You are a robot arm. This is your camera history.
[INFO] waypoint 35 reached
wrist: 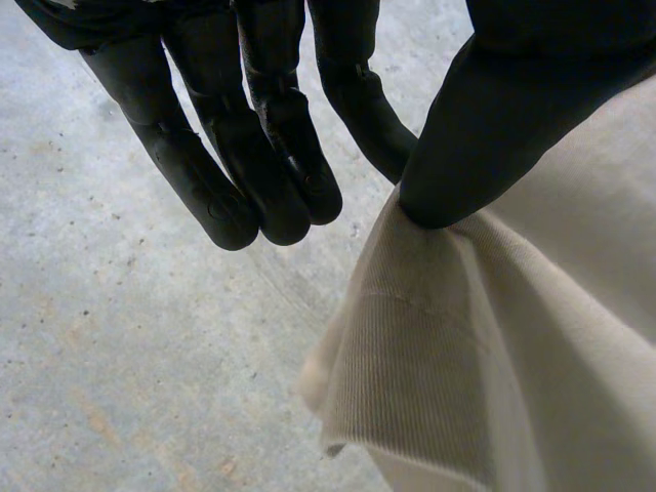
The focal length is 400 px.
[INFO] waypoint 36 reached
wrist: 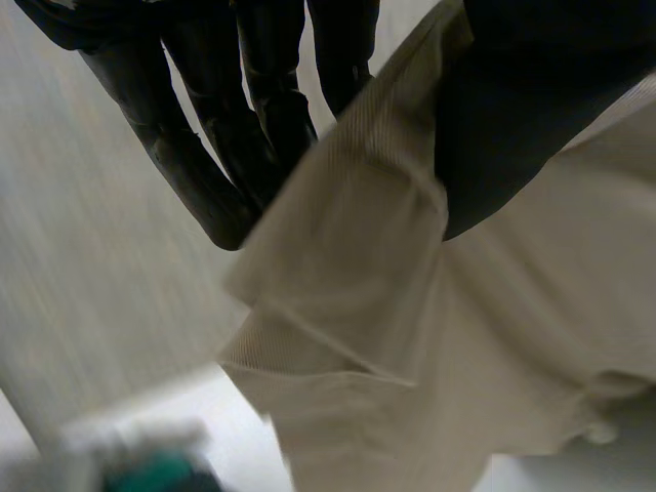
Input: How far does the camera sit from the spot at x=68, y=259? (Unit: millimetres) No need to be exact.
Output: Around 587 millimeters.
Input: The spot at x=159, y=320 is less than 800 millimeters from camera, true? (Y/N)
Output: Y.
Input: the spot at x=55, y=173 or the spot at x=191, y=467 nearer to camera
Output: The spot at x=191, y=467.
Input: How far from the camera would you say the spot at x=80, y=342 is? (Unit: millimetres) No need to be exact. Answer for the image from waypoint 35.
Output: Around 626 millimeters.
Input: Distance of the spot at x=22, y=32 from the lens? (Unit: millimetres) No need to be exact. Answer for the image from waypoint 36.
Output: Around 522 millimeters.
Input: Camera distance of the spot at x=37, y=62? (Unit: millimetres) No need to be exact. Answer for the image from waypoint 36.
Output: Around 532 millimeters.
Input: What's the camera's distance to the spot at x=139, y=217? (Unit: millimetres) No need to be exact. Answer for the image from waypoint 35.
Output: Around 692 millimeters.
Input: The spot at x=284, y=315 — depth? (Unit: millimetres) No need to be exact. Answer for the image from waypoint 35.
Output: Around 688 millimeters.
